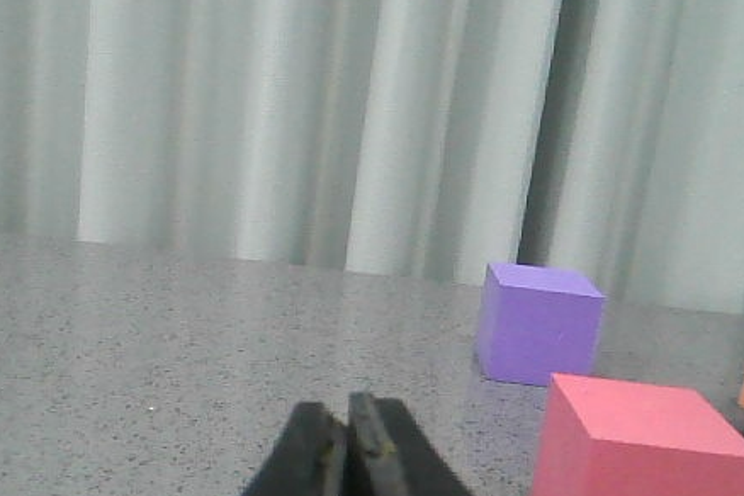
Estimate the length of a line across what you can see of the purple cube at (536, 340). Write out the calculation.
Physical span ≈ 7.4 cm
Edge pixels: (531, 383), (547, 268)
Span in pixels = sqrt((547 - 531)^2 + (383 - 268)^2) = 116 px
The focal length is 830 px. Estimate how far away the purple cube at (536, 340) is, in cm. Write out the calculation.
Distance from the camera = focal length * physical span / span in pixels = 830 * 7.4 / 116 = 52.9 cm
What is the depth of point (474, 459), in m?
0.396
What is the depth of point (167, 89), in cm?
71.1
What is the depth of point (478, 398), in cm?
47.1
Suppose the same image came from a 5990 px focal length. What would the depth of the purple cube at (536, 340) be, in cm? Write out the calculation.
Distance from the camera = focal length * physical span / span in pixels = 5990 * 7.4 / 116 = 382.1 cm
